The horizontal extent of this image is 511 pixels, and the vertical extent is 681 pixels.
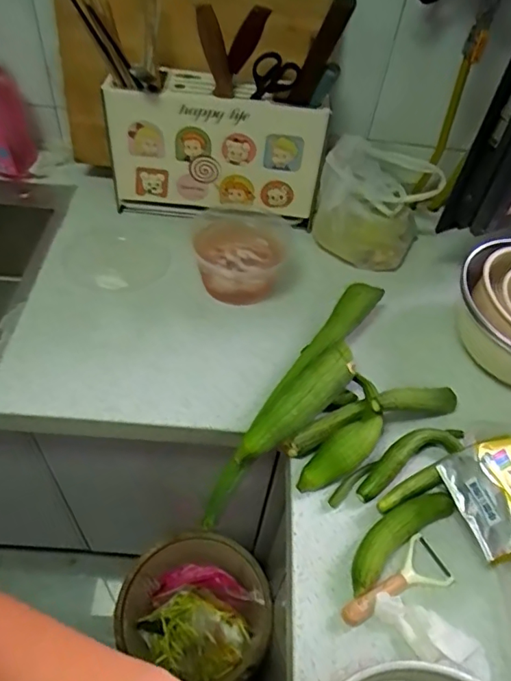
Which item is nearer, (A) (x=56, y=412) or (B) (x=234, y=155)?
(A) (x=56, y=412)

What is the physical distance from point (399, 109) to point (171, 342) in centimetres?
62.5

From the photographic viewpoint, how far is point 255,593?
1.015 meters

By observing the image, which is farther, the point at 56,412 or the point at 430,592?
the point at 56,412

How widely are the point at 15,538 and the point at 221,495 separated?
75.4cm

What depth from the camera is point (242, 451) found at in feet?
2.021

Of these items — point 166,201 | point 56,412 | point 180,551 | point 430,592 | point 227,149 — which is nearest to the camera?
point 430,592

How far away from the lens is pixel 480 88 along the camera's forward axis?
0.835 meters

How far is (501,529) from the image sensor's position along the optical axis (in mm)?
544

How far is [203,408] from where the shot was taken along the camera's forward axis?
707 mm

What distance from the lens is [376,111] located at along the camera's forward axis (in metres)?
0.961

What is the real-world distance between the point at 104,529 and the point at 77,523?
0.212ft

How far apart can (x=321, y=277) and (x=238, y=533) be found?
610mm

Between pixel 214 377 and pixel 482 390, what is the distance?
1.376 ft

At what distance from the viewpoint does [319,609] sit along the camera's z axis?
562 mm

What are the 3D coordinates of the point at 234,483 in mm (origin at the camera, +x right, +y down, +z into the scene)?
(-26, 176, 635)

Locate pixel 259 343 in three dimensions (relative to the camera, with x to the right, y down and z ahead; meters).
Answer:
(0.007, 0.005, 0.785)

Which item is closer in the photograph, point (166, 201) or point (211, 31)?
point (211, 31)

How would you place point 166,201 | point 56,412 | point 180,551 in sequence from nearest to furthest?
point 56,412 → point 166,201 → point 180,551

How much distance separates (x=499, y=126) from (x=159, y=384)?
57.7 cm

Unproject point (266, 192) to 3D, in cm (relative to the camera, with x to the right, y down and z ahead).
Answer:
(2.0, -25.8, 89.7)

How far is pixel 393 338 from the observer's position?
2.735 feet

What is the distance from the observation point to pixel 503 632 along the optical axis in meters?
0.561
